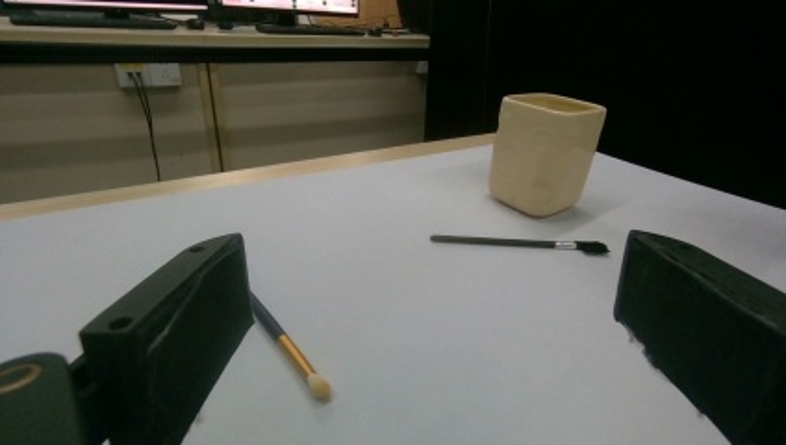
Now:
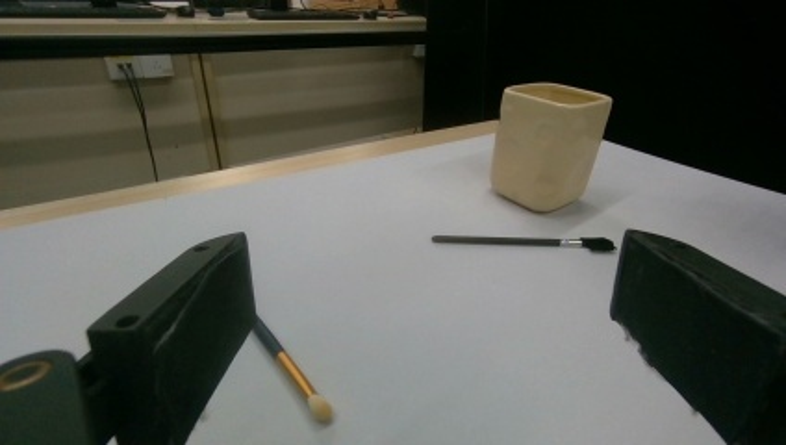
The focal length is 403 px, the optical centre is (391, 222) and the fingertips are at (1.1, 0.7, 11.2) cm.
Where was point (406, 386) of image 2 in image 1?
[403, 370]
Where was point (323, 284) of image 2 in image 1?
[323, 277]
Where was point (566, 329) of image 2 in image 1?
[559, 324]
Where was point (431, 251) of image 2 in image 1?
[429, 250]
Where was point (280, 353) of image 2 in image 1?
[282, 336]
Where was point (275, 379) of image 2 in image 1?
[276, 360]
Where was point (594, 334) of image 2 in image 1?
[590, 333]
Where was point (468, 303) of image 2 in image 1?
[464, 298]
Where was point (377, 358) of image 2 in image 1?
[375, 344]
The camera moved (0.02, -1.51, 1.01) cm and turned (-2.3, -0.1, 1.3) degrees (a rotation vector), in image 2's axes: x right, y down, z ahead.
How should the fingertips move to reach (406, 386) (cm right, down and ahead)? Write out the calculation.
In image 1: (403, 370)
Lens distortion: small
With the camera's turn undone = (403, 370) rotated by (2.3, 0.1, -1.3) degrees = (407, 352)
Shift in y = 352 − 386 = -34 px
Pixels from centre = 352 − 222 = 130 px
Depth = (focal length × move down − pixels from centre × move ahead) / shift = (403 × (-1.51) − 130 × 1.01) / (-34) = (-608.53 − 131.3) / (-34) = -739.83 / (-34) = 21.8 cm
Right of the camera = (x − centre x) × depth / focal length = (406 − 391) × 21.8 / 403 = 0.8 cm
Down from the camera = (y − centre y) × depth / focal length = (386 − 222) × 21.8 / 403 = 8.9 cm
Offset = (right, down, depth) − fingertips = (0.8, 8.9, 21.8) − (1.1, 0.7, 11.2) = (-0.3, 8.2, 10.6) cm
Between the fingers? no
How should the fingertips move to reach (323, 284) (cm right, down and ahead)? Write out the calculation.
In image 1: (323, 277)
Lens distortion: small
With the camera's turn undone = (323, 277) rotated by (2.3, 0.1, -1.3) degrees = (325, 262)
Shift in y = 262 − 284 = -22 px
Pixels from centre = 262 − 222 = 40 px
Depth = (focal length × move down − pixels from centre × move ahead) / shift = (403 × (-1.51) − 40 × 1.01) / (-22) = (-608.53 − 40.4) / (-22) = -648.93 / (-22) = 29.5 cm
Right of the camera = (x − centre x) × depth / focal length = (323 − 391) × 29.5 / 403 = -5.0 cm
Down from the camera = (y − centre y) × depth / focal length = (284 − 222) × 29.5 / 403 = 4.5 cm
Offset = (right, down, depth) − fingertips = (-5.0, 4.5, 29.5) − (1.1, 0.7, 11.2) = (-6.1, 3.8, 18.3) cm
Between the fingers? no
